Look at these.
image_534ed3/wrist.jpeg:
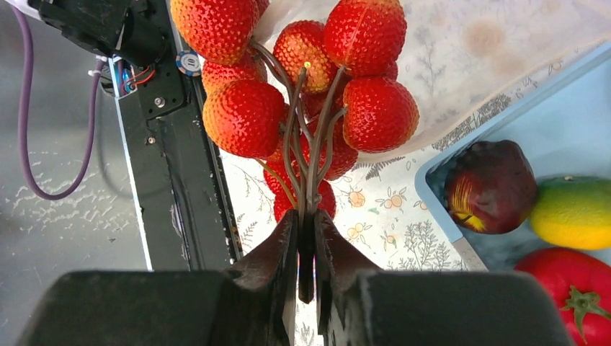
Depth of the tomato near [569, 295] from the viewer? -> Maybe 244 millimeters.
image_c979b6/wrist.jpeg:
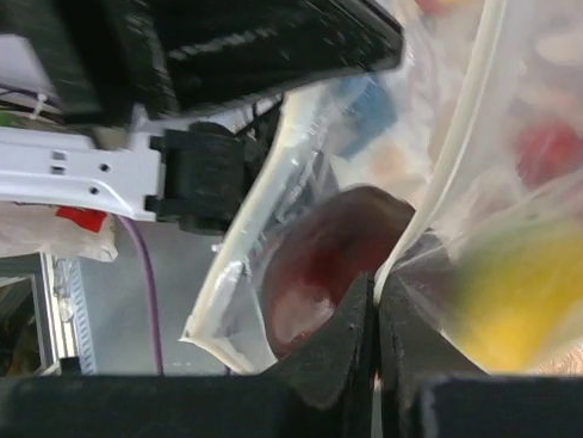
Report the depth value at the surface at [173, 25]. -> That's 155 millimeters.
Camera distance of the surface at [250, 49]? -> Somewhere near 166 millimeters.
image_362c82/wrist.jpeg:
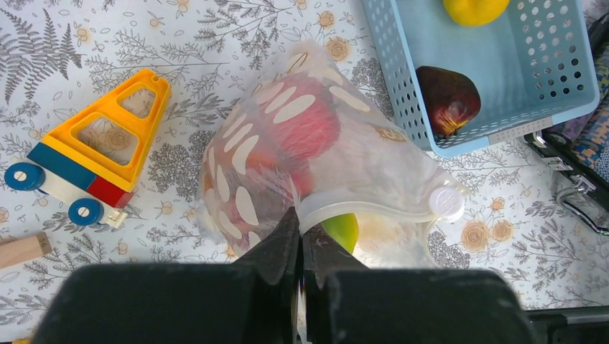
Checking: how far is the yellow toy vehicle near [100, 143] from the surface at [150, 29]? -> Approximately 144 millimeters.
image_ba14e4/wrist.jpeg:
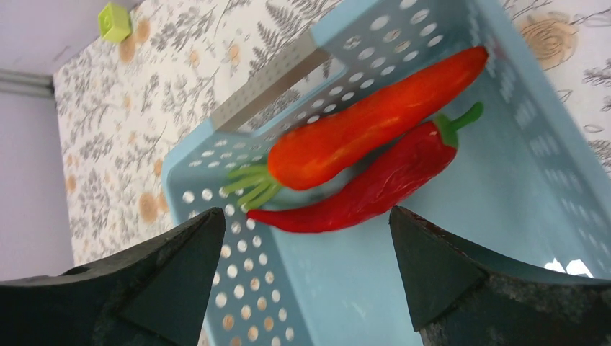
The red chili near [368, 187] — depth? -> The red chili near [368, 187] sits about 188 millimeters away.
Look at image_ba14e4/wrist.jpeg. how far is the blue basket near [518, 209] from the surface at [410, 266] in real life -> Roughly 95 millimeters in a straight line.
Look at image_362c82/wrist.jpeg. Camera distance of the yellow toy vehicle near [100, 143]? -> Roughly 350 millimeters from the viewpoint.
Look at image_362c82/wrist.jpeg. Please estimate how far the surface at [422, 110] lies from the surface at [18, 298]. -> I'd say 490 millimeters.
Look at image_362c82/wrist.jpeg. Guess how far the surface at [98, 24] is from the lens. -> It's 345 millimeters away.
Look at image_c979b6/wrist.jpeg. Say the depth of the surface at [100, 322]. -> Roughly 779 millimeters from the viewpoint.
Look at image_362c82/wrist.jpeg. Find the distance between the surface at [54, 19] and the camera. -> Approximately 339 millimeters.
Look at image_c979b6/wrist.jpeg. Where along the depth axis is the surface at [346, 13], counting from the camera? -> 161 millimeters from the camera.
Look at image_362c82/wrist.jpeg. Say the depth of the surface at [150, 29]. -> Around 353 millimeters.
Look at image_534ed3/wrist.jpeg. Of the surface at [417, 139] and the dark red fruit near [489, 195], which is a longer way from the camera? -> Probably the surface at [417, 139].
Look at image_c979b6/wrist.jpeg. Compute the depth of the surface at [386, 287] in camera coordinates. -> The camera is 123 millimeters from the surface at [386, 287].
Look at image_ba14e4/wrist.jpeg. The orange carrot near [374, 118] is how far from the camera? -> 173 millimeters.
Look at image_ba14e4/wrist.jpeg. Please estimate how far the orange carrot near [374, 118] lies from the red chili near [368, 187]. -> About 42 millimeters.
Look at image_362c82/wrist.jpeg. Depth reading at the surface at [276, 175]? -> The camera is 152 millimeters from the surface at [276, 175].
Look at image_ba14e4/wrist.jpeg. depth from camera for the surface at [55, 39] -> That's 443 millimeters.
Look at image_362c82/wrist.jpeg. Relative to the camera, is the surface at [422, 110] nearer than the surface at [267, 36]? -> Yes
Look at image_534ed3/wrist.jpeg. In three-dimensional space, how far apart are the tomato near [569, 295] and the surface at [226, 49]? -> roughly 306 millimeters
